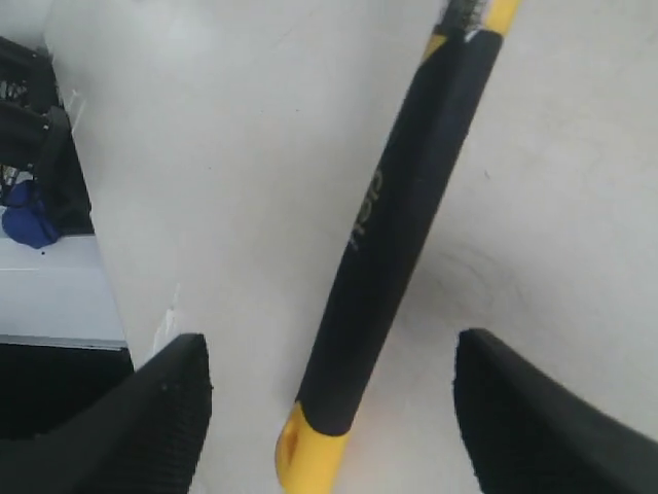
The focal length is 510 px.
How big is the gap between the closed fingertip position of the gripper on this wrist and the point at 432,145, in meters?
0.062

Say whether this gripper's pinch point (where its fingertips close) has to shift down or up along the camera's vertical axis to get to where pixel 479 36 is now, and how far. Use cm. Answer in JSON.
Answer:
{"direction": "up", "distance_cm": 8.2}

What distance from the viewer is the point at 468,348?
0.351ft

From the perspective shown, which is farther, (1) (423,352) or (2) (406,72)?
(2) (406,72)

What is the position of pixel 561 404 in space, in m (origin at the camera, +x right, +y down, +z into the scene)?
(0.038, 0.029, 0.084)

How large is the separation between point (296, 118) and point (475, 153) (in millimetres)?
139

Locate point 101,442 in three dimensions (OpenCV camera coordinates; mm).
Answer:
(-33, 31, 74)

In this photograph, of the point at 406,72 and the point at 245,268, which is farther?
the point at 245,268

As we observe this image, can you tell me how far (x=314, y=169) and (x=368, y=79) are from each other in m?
0.056

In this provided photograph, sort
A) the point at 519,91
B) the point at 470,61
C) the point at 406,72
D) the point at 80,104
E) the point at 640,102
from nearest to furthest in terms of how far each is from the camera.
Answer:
the point at 470,61 < the point at 640,102 < the point at 519,91 < the point at 406,72 < the point at 80,104

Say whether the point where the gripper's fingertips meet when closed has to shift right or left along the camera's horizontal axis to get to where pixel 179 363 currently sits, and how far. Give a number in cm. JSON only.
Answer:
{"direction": "left", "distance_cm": 3.0}

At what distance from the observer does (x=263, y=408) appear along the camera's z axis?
0.865ft

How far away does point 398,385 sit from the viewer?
20.2 centimetres

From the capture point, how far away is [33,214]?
1.006 meters

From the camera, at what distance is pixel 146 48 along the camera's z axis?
601 mm

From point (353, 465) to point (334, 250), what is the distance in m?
0.097

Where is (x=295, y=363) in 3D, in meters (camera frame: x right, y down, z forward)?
(-0.016, 0.068, 0.253)

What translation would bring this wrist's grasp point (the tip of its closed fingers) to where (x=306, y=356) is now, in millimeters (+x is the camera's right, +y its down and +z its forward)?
(-12, 29, 128)

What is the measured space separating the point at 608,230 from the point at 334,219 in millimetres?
131

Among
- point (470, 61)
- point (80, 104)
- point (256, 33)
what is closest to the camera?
point (470, 61)

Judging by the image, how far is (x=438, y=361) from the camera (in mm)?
191

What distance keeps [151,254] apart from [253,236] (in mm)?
158

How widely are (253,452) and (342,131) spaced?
0.568 feet

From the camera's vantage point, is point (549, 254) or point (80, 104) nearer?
point (549, 254)

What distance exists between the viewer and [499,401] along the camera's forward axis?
93mm

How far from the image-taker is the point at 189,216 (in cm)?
39.3

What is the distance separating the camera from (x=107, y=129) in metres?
0.647
